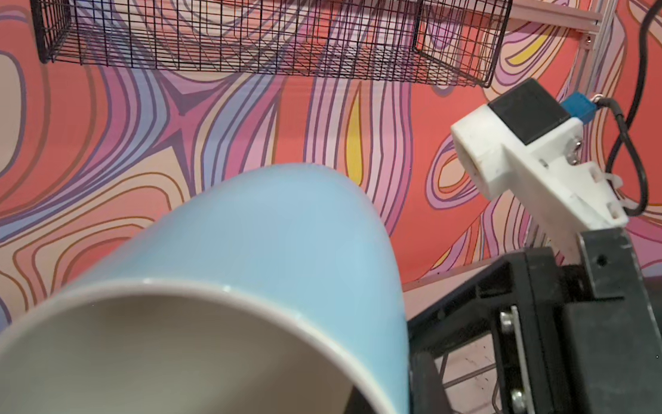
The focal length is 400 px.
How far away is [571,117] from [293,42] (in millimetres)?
396

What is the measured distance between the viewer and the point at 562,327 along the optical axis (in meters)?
0.12

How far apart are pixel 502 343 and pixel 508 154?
0.07 meters

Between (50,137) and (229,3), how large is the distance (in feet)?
0.71

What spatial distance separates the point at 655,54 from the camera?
568mm

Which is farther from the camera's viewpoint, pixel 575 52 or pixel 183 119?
pixel 575 52

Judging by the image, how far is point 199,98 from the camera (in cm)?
47.6

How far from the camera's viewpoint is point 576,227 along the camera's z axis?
0.14 meters

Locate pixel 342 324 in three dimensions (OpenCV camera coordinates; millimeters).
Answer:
(3, 19, 73)

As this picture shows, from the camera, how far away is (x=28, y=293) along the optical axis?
49.6 centimetres

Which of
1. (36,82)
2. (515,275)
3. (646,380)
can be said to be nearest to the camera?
(646,380)

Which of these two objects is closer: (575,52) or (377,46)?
(377,46)

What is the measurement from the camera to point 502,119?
16.5 centimetres

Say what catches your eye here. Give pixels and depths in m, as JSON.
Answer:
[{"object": "light blue mug", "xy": [253, 247], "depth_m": 0.083}]

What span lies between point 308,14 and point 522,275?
1.434 ft

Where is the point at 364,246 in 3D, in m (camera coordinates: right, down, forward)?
(0.009, 0.009, 0.101)

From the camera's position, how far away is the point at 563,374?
11.2 cm

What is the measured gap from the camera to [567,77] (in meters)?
0.69
